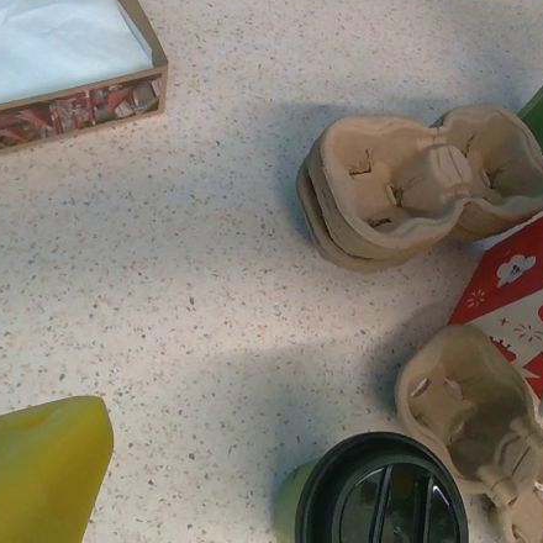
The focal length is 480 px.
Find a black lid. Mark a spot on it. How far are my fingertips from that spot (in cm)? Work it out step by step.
Where the fingertips would meet: at (331, 422), depth ≈ 9.3 cm
Black lid: at (380, 488), depth ≈ 22.6 cm
Forward = object depth - fingertip depth = 22.6 - 9.3 = 13.3 cm
Right of the fingertips ≈ 2.5 cm
Down from the fingertips ≈ 8.0 cm
Distance = √(forward² + right² + down²) = √(13.3² + 2.5² + 8.0²) = 15.7 cm
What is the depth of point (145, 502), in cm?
29.1
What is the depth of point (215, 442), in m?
0.32
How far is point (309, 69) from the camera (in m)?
0.48
